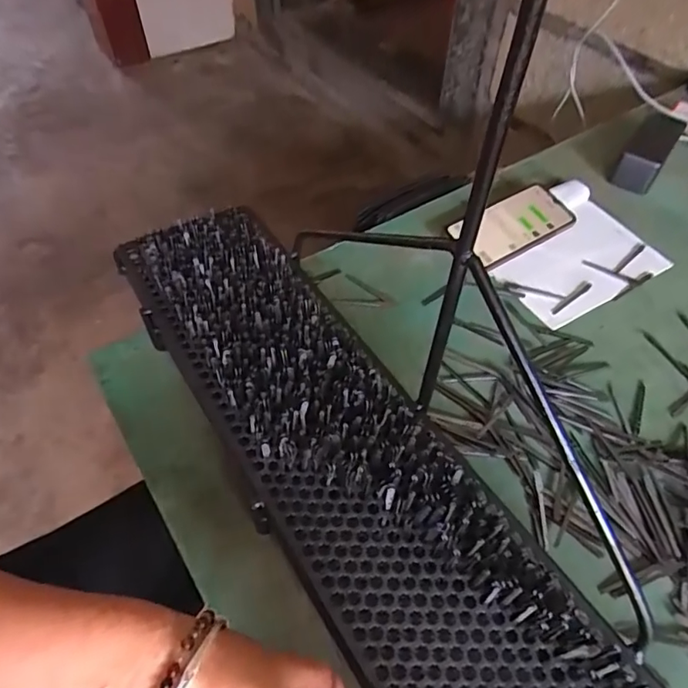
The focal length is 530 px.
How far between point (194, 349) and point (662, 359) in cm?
46.3

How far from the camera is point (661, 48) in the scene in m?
1.020

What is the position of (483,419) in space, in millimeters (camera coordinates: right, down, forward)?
(130, 70, 494)

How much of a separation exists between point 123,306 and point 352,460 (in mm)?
1129

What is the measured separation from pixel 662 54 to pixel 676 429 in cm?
83.0

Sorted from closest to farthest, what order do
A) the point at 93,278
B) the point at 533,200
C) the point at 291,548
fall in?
the point at 291,548 < the point at 533,200 < the point at 93,278

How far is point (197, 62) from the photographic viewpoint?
212.0 cm

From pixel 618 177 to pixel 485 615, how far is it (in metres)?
0.625

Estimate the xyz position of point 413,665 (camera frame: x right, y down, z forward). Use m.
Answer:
(0.041, 0.190, 0.316)

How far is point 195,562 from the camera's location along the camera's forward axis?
0.408 m

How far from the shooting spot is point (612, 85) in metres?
1.132

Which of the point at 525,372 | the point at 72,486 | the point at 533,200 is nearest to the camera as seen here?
the point at 525,372

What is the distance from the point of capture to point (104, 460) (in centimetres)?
109.8

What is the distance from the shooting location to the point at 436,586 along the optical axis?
0.344 m

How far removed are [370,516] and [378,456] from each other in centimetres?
4.1

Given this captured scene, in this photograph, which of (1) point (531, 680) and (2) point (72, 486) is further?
(2) point (72, 486)

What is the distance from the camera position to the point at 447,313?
34.5 cm

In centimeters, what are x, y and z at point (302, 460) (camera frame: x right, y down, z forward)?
(-3.0, 8.5, 39.0)

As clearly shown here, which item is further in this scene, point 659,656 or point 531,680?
point 659,656

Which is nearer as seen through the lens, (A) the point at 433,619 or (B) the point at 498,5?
(A) the point at 433,619

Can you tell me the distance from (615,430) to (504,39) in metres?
1.121

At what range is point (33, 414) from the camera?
120.1 cm

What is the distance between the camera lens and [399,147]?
1646 mm
